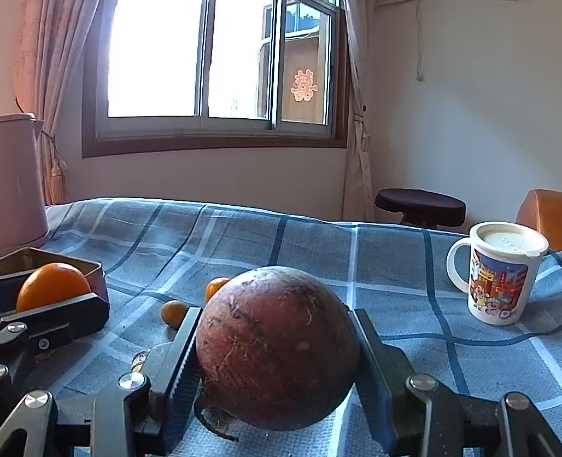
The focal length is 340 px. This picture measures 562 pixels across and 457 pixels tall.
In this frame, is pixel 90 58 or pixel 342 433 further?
pixel 90 58

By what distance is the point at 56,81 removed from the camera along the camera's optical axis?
869mm

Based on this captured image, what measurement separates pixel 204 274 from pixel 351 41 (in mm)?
2256

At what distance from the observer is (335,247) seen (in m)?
0.444

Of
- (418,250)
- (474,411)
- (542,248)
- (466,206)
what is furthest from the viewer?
(466,206)

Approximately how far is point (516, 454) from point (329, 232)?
1.370 feet

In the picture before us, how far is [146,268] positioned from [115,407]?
1.236 ft

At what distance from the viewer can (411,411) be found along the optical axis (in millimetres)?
68

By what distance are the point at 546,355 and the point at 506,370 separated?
0.054 metres

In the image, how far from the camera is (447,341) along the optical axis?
0.285 metres

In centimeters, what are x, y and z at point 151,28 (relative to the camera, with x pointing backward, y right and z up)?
(-125.8, -58.7, 91.5)

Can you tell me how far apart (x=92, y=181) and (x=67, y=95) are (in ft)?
1.180

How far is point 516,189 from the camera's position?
187.9 cm

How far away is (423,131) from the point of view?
7.442ft

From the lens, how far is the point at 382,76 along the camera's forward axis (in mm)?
2379

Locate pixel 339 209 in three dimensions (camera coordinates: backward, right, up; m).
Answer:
(-2.518, 0.441, 0.140)

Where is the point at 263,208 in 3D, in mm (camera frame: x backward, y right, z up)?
(-1929, -99, 116)

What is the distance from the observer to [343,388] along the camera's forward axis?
0.083m

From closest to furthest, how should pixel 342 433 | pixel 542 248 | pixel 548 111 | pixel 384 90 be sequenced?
pixel 342 433, pixel 542 248, pixel 548 111, pixel 384 90

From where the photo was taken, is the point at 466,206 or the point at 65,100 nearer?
the point at 65,100

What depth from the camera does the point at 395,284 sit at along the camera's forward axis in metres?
0.398

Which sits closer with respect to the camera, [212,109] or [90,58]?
[90,58]

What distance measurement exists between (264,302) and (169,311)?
244 millimetres
